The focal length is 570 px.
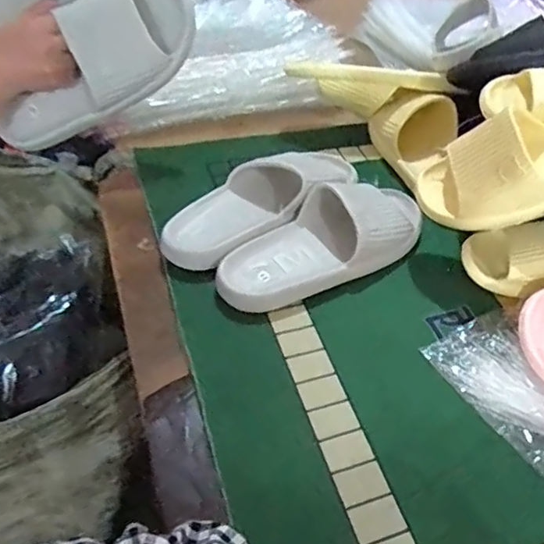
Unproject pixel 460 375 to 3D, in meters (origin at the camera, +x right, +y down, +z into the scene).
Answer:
(0.176, 0.097, 0.513)

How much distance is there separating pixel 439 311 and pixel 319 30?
595 millimetres

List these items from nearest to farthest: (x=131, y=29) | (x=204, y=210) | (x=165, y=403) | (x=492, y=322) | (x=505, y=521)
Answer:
1. (x=505, y=521)
2. (x=165, y=403)
3. (x=492, y=322)
4. (x=204, y=210)
5. (x=131, y=29)

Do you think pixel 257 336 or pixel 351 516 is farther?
pixel 257 336

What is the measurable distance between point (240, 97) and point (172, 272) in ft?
1.192

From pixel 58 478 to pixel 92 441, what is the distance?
0.042 m

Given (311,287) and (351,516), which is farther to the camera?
(311,287)

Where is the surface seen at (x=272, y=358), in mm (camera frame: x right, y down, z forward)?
(3, 82, 537)

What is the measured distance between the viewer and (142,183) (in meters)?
0.745

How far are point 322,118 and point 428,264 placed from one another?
37.0cm

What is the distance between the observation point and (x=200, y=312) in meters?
0.587

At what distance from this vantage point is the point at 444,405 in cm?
49.7

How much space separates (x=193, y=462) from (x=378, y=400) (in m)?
0.166

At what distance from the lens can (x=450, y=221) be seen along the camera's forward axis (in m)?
0.577

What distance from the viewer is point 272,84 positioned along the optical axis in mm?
865

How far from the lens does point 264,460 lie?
46.0cm

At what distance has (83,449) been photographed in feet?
1.894

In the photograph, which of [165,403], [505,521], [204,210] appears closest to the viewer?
[505,521]

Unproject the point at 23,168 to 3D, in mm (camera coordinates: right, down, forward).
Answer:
(-330, -138, 838)

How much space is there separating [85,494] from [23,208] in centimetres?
45.1

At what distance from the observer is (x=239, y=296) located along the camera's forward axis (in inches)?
22.85

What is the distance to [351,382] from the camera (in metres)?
0.516

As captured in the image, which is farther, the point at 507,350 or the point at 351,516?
the point at 507,350
